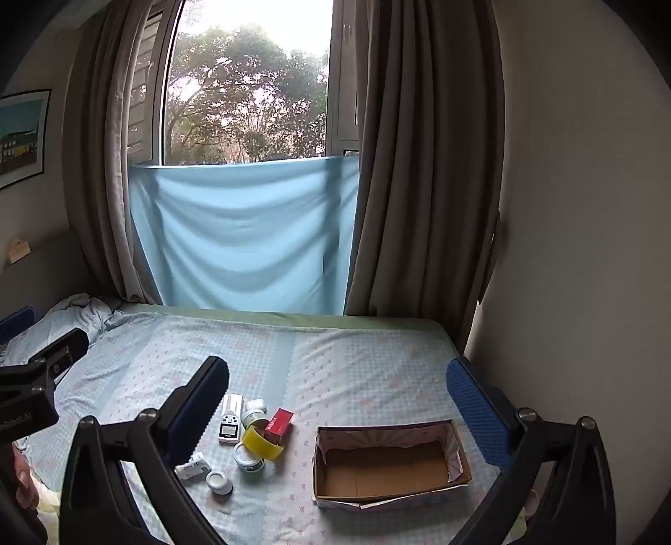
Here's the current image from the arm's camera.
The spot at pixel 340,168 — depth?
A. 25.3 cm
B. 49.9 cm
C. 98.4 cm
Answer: C.
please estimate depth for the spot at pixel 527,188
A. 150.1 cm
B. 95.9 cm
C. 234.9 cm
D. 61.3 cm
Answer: D.
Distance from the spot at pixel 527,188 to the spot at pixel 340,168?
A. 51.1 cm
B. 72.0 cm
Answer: B.
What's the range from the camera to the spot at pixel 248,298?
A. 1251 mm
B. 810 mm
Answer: A.
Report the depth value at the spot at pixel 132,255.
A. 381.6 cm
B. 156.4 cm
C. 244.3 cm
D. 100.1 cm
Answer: D.
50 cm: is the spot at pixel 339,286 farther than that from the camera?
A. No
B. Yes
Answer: B.
